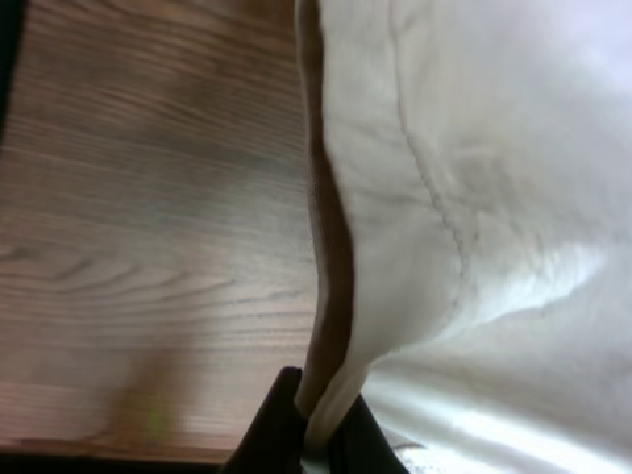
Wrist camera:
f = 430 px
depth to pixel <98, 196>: 25.8 centimeters
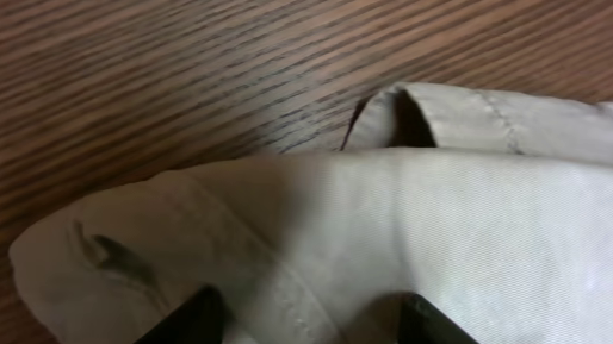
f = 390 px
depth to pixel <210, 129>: 11.9 centimeters
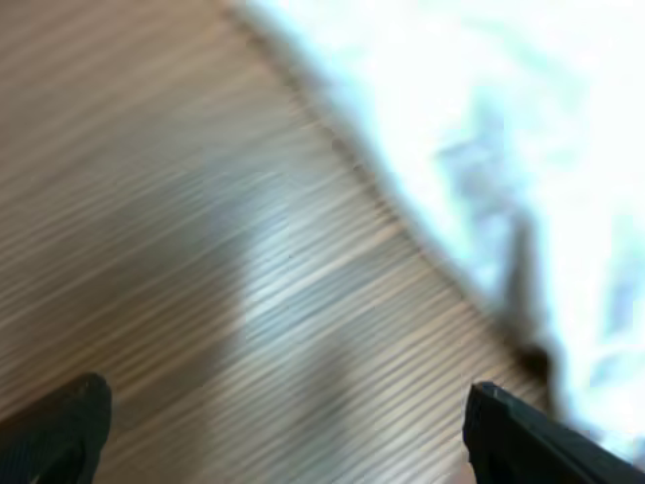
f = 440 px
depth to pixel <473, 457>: 9.4 centimeters
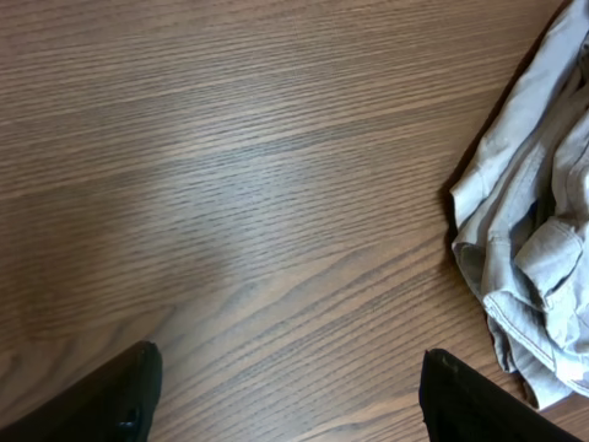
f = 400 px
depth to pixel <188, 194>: 26.2 centimeters
